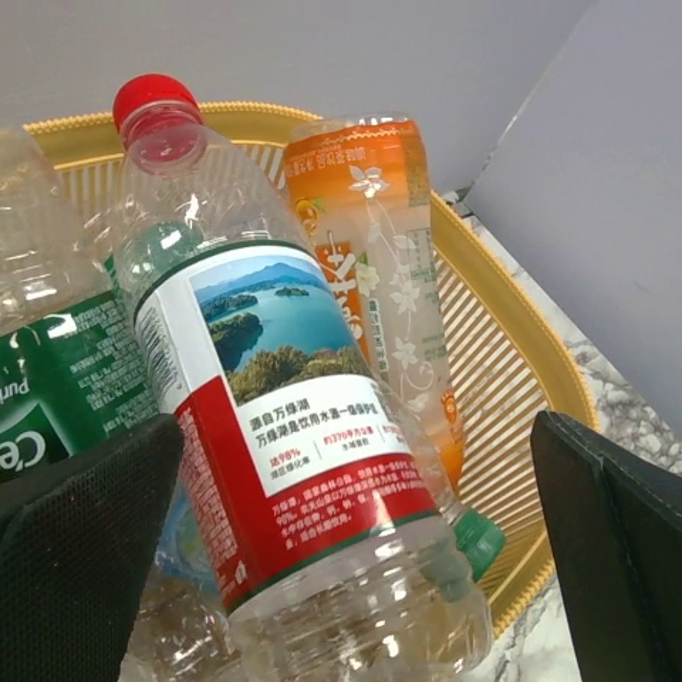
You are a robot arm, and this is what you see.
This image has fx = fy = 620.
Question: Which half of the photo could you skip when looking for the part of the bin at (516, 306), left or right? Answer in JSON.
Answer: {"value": "left"}

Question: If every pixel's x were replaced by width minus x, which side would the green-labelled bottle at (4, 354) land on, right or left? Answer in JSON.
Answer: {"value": "right"}

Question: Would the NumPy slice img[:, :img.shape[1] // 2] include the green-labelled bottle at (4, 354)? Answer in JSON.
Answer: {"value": "yes"}

